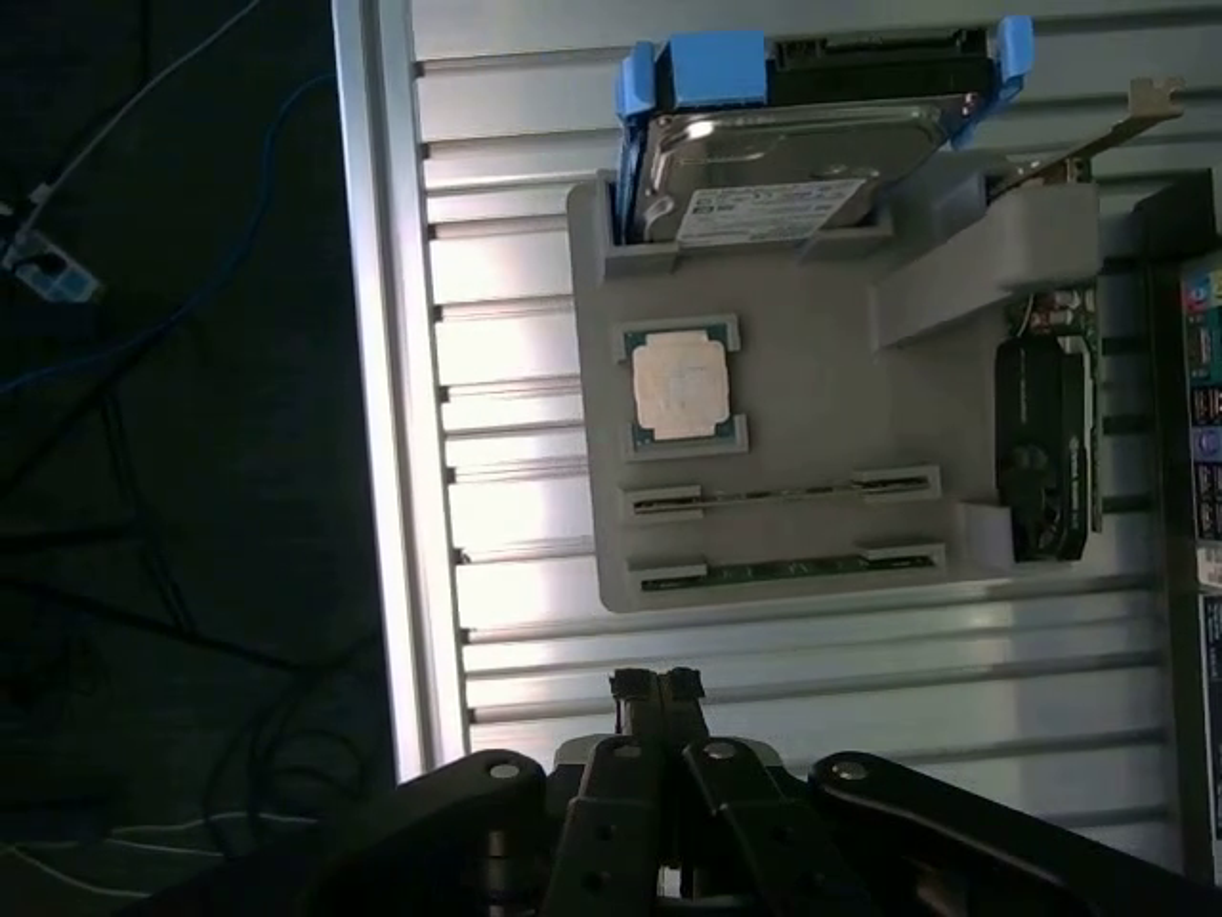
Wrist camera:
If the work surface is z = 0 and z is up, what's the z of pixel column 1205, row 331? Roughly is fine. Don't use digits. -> three centimetres
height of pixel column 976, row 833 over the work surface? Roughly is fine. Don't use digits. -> twenty-nine centimetres
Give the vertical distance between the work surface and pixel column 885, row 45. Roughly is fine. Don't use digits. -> sixteen centimetres
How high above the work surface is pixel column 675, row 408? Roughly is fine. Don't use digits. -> two centimetres
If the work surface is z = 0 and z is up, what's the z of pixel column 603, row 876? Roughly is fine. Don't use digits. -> thirty centimetres
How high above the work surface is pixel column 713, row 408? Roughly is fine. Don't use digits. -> two centimetres
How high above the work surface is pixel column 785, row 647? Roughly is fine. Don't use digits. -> zero centimetres
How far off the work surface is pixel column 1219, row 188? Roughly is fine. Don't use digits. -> six centimetres
